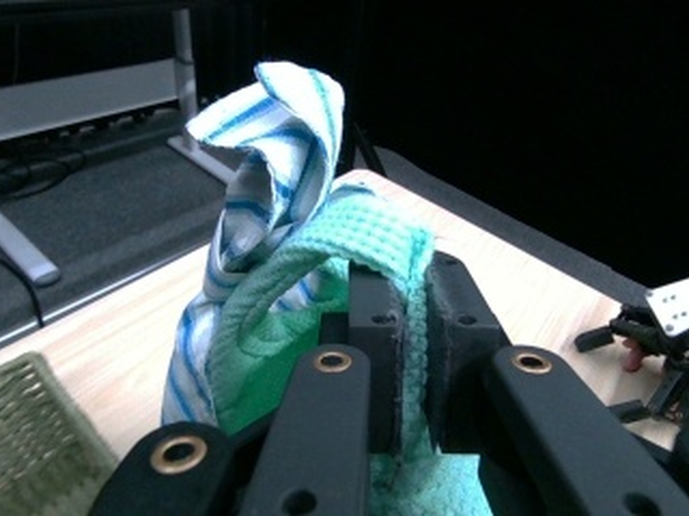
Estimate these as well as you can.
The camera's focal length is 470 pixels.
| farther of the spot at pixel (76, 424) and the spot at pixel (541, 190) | the spot at pixel (541, 190) |
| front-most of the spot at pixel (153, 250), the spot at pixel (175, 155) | the spot at pixel (153, 250) |
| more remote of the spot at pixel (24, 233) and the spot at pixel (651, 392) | the spot at pixel (24, 233) |
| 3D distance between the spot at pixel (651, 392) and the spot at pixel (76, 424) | 54 cm |
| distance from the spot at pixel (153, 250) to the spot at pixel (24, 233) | 41 cm |
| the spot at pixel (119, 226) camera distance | 161 cm |
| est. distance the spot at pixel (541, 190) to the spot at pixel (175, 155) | 145 cm |
